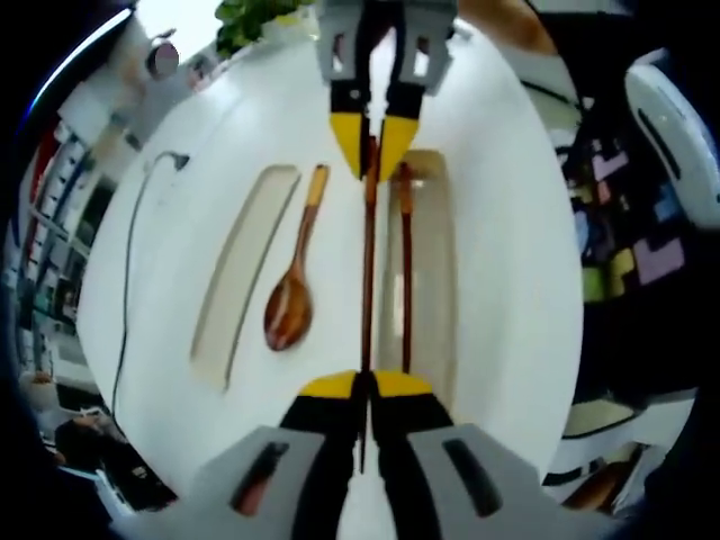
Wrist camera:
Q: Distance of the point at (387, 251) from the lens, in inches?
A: 7.5 inches
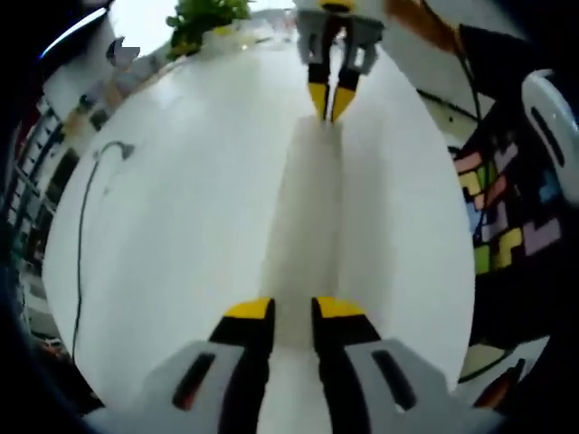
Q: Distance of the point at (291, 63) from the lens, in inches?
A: 14.6 inches
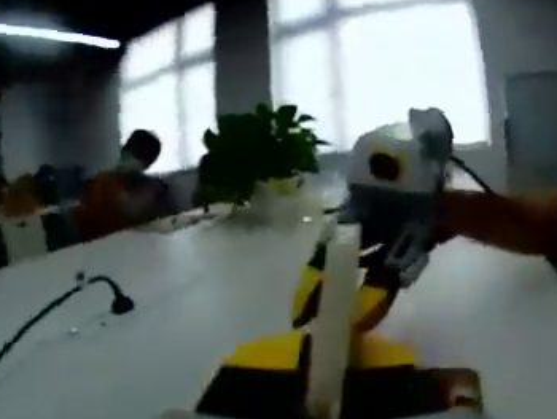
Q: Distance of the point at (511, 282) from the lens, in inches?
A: 14.1 inches
